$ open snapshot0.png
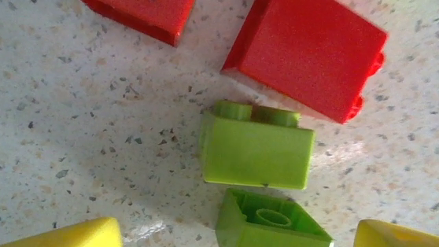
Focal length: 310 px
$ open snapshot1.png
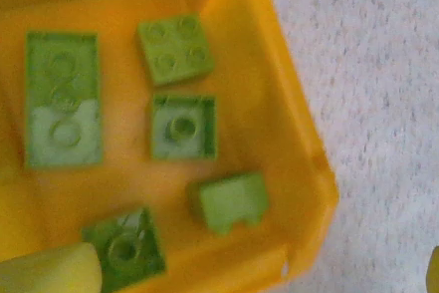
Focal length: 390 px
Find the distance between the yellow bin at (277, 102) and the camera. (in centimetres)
approx. 15.5 cm
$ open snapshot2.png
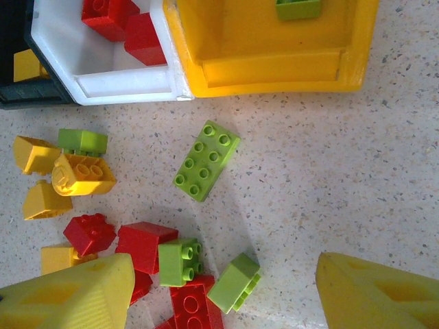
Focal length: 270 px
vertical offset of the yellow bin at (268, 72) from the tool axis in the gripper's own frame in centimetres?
5.0 cm up
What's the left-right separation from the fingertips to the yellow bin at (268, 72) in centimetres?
3.0 cm right
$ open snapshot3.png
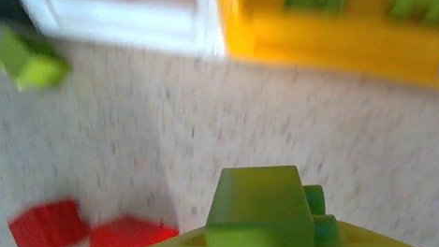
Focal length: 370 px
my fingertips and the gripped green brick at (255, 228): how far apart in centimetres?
approx. 2.8 cm
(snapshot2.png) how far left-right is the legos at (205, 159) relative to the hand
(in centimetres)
1.4 cm left
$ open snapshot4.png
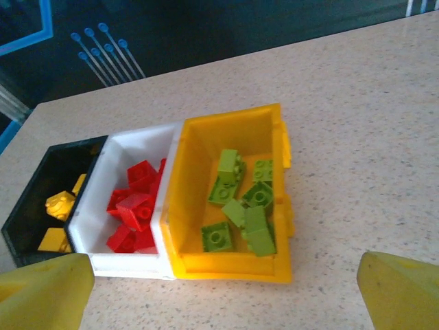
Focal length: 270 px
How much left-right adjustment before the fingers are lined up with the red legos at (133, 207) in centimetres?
10.0 cm left
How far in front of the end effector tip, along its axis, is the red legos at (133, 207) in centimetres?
approx. 18.3 cm
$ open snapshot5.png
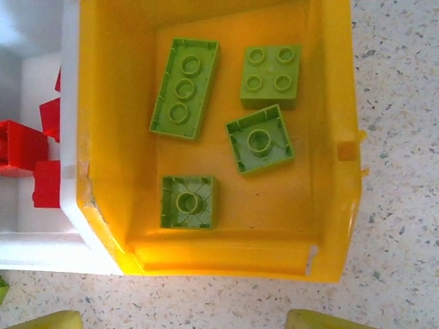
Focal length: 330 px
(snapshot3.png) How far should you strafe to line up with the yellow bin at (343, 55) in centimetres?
3.3 cm right
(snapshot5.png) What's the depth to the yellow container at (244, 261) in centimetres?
approx. 16.9 cm
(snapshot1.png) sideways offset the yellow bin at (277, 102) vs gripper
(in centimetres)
0.5 cm right
